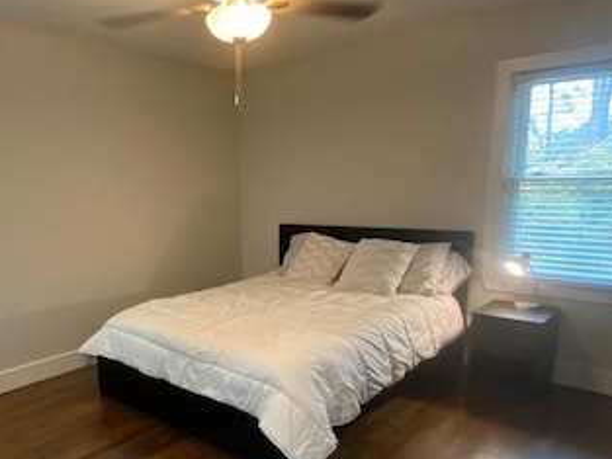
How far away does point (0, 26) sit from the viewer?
10.6 feet

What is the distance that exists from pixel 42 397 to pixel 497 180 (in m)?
3.41

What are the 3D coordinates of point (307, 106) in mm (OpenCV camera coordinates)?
(-32, -1031, 4738)

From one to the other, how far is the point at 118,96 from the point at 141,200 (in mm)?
811

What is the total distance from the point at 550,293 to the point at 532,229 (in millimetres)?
441

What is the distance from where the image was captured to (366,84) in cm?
442

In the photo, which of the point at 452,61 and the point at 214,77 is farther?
the point at 214,77

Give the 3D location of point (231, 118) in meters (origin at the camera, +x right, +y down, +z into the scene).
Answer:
(-0.74, -1.03, 5.08)

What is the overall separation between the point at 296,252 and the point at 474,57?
1.86 metres

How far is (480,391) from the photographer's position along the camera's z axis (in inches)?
143

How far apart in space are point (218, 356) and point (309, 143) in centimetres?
262

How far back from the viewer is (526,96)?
151 inches

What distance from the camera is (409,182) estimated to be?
4268 mm

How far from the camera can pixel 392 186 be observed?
435 centimetres

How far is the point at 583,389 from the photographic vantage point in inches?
145

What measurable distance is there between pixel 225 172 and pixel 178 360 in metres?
2.63

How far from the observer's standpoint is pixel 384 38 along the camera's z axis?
430 cm

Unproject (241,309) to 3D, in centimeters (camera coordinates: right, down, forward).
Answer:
(-42, 51, 326)

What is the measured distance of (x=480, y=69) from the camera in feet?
13.0

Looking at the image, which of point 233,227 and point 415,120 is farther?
point 233,227

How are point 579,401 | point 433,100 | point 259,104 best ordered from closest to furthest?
point 579,401 < point 433,100 < point 259,104

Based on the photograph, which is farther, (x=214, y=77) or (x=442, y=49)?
(x=214, y=77)

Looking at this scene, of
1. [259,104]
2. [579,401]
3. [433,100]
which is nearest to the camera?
[579,401]
